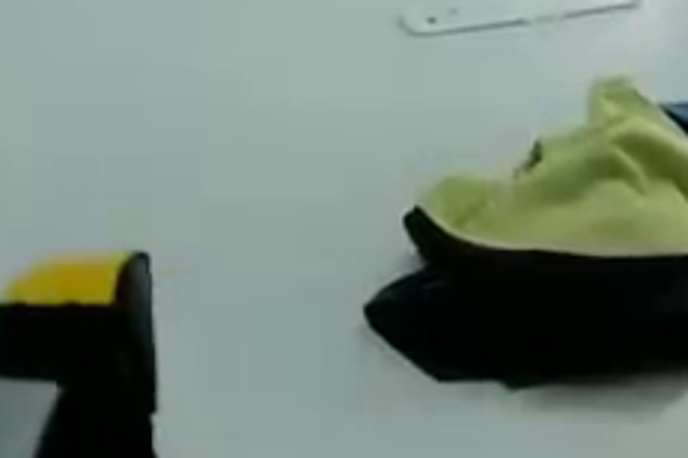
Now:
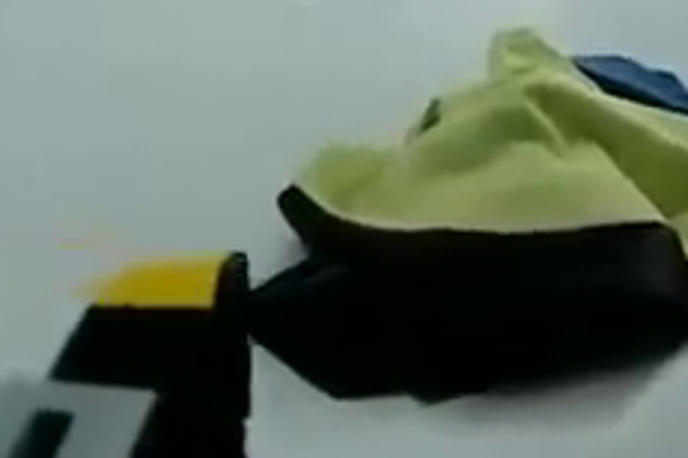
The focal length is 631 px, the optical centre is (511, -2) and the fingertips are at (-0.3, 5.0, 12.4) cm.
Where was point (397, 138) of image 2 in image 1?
[506, 172]
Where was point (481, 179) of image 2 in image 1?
[574, 211]
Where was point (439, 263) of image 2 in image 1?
[533, 278]
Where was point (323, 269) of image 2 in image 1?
[438, 278]
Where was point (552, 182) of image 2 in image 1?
[633, 217]
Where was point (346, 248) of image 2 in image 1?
[457, 262]
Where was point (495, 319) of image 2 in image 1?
[574, 327]
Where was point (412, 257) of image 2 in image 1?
[511, 272]
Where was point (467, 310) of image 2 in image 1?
[552, 318]
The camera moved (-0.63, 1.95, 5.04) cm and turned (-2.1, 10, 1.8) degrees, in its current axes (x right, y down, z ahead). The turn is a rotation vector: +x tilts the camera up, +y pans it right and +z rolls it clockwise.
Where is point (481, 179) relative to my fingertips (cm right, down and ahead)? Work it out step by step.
Match in image 1: (574, 211)
Lens distortion: too large to triangulate
Depth by eye ~ 26.7 cm
Right of the camera ~ -1.3 cm
Down from the camera ~ 7.9 cm
Offset = (right, down, depth) - fingertips = (-1.3, 7.9, 26.7) - (-0.3, 5.0, 12.4) = (-1.0, 2.9, 14.3) cm
Is that point where the fingertips would close? no
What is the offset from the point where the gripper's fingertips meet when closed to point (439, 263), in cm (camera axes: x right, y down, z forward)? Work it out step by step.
Match in image 1: (533, 278)
Lens distortion: too large to triangulate
Depth by eye ~ 22.8 cm
Right of the camera ~ -2.8 cm
Down from the camera ~ 10.3 cm
Offset = (right, down, depth) - fingertips = (-2.8, 10.3, 22.8) - (-0.3, 5.0, 12.4) = (-2.5, 5.3, 10.4) cm
Is that point where the fingertips would close? no
